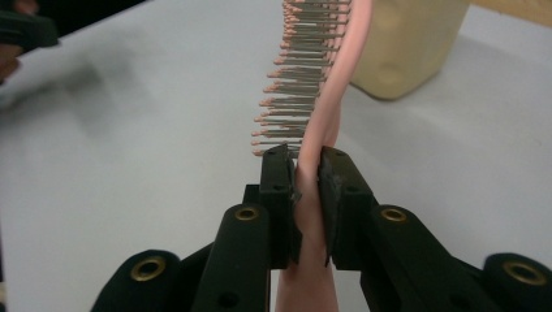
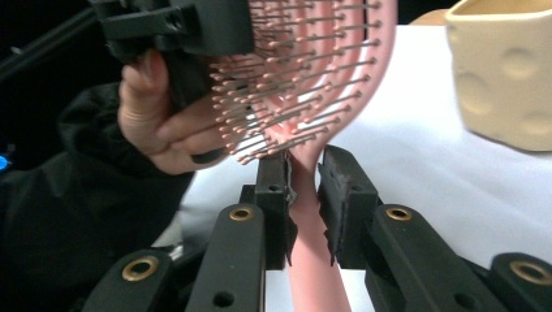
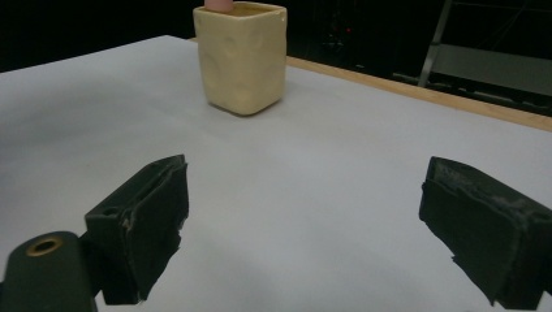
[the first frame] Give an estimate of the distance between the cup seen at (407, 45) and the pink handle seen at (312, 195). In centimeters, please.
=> ~16.3 cm
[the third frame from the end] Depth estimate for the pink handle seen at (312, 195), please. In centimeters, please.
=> ~8.9 cm
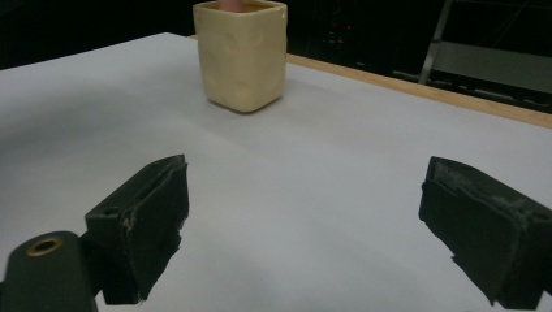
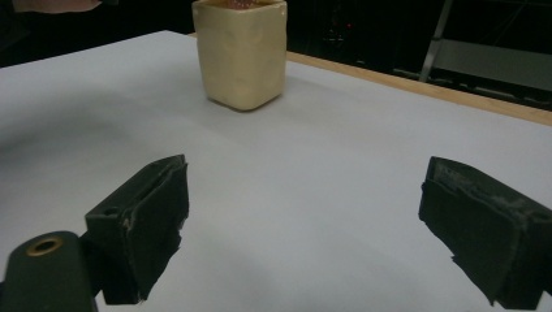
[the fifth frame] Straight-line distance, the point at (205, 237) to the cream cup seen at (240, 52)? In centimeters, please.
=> ~18.5 cm
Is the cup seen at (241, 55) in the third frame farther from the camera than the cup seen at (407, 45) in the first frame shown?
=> yes
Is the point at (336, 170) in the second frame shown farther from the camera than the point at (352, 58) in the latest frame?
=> no
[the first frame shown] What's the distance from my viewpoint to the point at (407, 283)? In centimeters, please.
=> ~5.0 cm
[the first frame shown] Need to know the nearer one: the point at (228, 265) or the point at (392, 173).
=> the point at (228, 265)
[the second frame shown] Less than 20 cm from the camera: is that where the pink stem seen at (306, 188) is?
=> yes
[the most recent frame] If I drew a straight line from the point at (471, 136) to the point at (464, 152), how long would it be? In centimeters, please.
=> ~3.6 cm
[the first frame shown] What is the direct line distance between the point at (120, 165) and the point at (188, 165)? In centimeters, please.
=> ~6.5 cm
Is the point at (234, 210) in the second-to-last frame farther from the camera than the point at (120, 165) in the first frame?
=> no
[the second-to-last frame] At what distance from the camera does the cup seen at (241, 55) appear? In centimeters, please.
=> ~28.8 cm
